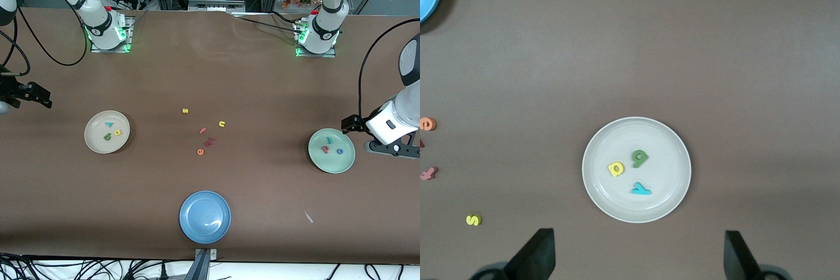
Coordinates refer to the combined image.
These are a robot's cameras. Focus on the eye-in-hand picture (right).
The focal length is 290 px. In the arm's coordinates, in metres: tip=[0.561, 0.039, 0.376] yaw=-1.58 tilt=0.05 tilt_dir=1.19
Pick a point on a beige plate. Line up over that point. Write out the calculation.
Beige plate: at (637, 134)
Going straight down, the gripper lands at: (662, 144)
Gap right in the image ≈ -0.046 m
Gap up in the image ≈ 0.019 m
Image right, in the arm's axes = (cos(yaw), sin(yaw)) = (cos(-1.58), sin(-1.58)) = (-0.009, -1.000)
Image up, in the arm's axes = (-sin(yaw), cos(yaw)) = (1.000, -0.009)
Move = gap right × image right + gap up × image up = -0.046 × (-0.009, -1.000) + 0.019 × (1.000, -0.009) = (0.019, 0.046) m
Goal = tip + move = (0.561, 0.039) + (0.019, 0.046) = (0.580, 0.085) m
Distance to move = √(0.019² + 0.046²) = 0.050 m
Lined up before moving (within 0.02 m)? 0.050 ≥ 0.02, so no
